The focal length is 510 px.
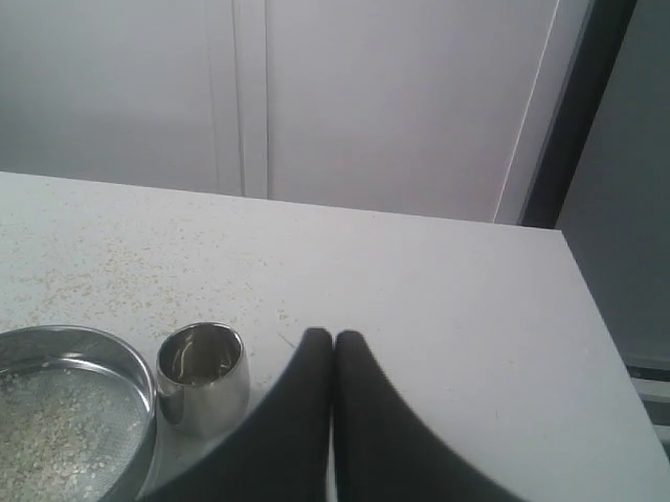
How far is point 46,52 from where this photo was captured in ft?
3.33

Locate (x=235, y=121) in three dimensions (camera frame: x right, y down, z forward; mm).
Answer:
(-200, -217, 1036)

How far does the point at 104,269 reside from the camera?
636 millimetres

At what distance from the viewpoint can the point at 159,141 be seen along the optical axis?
1094 millimetres

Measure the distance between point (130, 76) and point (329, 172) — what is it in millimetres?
431

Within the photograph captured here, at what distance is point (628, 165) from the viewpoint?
0.96 m

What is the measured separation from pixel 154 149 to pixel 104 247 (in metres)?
0.49

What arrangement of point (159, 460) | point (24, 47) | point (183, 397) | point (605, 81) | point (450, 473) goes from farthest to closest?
point (24, 47)
point (605, 81)
point (159, 460)
point (183, 397)
point (450, 473)

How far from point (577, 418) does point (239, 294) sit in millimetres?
372

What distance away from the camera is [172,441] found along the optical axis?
1.465ft

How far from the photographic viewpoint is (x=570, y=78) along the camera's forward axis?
88.3 centimetres

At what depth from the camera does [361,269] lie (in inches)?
25.71

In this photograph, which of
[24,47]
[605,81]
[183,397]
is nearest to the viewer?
[183,397]

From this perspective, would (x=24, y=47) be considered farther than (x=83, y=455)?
Yes

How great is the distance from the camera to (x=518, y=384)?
512 mm

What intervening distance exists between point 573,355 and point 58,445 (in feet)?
1.63

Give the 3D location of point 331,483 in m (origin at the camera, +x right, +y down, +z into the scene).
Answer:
(-0.003, 0.205, 0.420)

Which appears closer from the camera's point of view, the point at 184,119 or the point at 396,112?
the point at 396,112

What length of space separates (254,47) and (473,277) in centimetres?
58.4

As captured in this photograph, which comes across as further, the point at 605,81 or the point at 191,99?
the point at 191,99

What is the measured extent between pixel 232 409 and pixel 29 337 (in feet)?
0.69

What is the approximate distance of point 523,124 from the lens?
953mm

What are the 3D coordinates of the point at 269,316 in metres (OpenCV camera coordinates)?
(-0.073, 0.097, 0.578)
